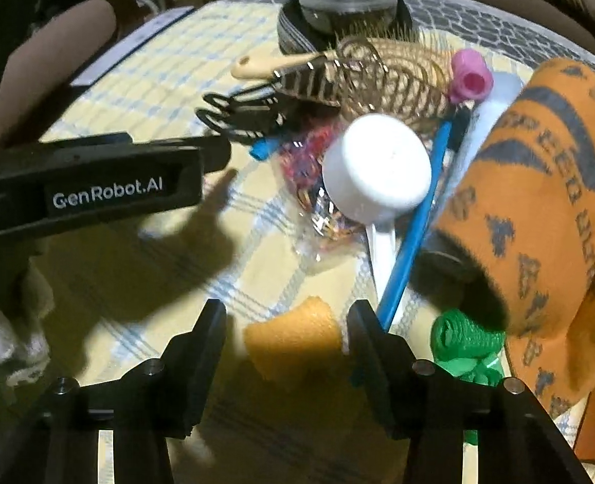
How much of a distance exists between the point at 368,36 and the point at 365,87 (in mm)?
72

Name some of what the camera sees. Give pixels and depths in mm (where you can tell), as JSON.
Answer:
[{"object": "blue comb", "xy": [413, 237], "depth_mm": 123}, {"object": "white-capped tube", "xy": [376, 166], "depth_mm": 119}, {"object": "green roller", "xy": [464, 340], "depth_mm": 108}, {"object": "orange foam roller", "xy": [294, 340], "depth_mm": 121}, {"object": "orange towel", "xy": [567, 191]}]

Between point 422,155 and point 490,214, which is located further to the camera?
point 422,155

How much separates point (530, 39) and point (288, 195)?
1.313 feet

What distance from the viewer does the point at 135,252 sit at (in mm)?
153

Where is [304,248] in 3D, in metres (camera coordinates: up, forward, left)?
(-0.003, 0.148, -0.003)

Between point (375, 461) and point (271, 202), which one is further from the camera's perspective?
point (271, 202)

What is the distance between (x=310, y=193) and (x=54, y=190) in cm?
11.0

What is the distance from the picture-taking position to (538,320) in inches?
3.83

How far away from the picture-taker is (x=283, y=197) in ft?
0.53

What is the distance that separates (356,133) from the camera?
123 mm

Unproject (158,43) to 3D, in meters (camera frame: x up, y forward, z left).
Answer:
(0.212, 0.269, 0.149)

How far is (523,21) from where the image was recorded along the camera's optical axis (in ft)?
0.95

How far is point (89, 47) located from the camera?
1.503ft

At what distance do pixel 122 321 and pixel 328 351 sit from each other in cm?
9.9

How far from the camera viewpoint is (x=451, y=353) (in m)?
0.11

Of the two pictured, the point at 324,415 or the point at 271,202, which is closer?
the point at 324,415

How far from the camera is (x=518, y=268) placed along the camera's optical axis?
85 millimetres
